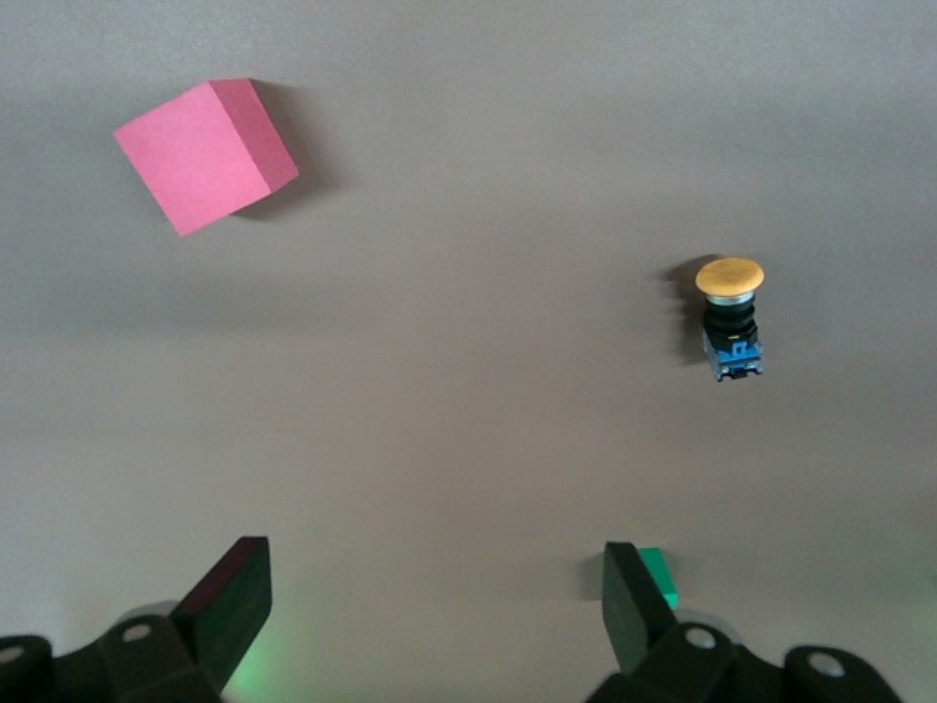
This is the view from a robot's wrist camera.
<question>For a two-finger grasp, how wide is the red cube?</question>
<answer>My estimate is 7.8 centimeters.</answer>
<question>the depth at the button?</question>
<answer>Roughly 35.7 centimeters from the viewpoint.</answer>
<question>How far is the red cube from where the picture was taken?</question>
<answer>About 28.7 centimeters from the camera.</answer>
